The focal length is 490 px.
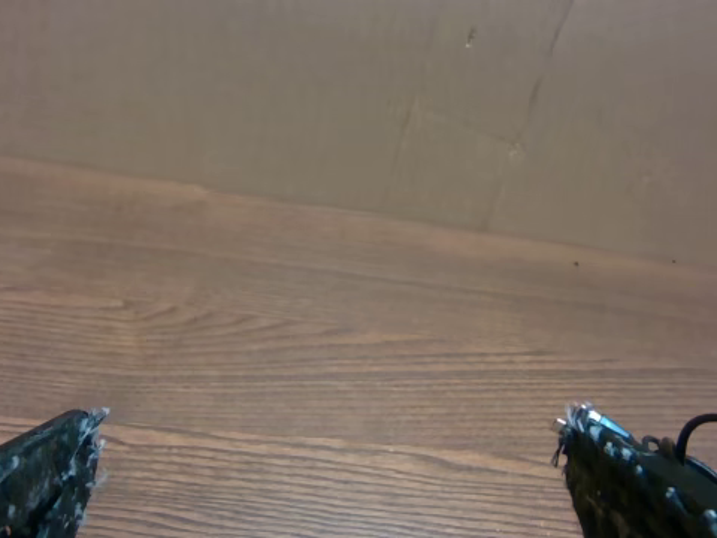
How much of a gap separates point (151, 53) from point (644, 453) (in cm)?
58.2

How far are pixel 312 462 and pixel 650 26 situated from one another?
0.604m

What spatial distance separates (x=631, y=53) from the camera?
579mm

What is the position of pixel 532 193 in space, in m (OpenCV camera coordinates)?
(0.230, -0.100, 0.653)

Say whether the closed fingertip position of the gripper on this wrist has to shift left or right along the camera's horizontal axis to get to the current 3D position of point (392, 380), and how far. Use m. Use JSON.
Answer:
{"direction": "right", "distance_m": 0.030}

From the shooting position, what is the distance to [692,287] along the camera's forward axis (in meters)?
0.655

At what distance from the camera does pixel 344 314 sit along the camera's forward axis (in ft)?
1.401

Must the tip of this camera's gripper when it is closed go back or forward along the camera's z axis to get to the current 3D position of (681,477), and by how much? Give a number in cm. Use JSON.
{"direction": "back", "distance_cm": 2.4}

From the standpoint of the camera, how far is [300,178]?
60.7cm

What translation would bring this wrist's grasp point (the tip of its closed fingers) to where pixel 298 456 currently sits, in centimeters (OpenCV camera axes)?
(-3.2, 7.9, 19.5)

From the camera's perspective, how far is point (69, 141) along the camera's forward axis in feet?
1.810

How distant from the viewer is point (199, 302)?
1.298 ft

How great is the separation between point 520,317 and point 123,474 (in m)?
0.377

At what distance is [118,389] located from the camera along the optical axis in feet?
0.984

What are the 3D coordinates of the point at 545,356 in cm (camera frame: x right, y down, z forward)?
(16.8, 7.9, 44.2)

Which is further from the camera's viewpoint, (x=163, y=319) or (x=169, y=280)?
(x=169, y=280)

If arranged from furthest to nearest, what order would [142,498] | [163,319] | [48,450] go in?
[163,319] > [142,498] > [48,450]

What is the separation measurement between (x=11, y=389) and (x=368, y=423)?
0.222 metres

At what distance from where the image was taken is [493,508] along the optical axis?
0.290 metres

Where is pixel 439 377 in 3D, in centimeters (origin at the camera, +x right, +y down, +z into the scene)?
(6.3, 8.5, 38.3)

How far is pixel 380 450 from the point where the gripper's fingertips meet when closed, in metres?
0.228

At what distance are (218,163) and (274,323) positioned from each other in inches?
10.91

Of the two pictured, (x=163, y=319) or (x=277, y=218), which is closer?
(x=163, y=319)

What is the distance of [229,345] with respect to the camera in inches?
14.13

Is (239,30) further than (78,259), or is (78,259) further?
(239,30)

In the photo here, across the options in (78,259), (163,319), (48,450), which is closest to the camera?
(48,450)

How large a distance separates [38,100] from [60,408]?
41.3 cm
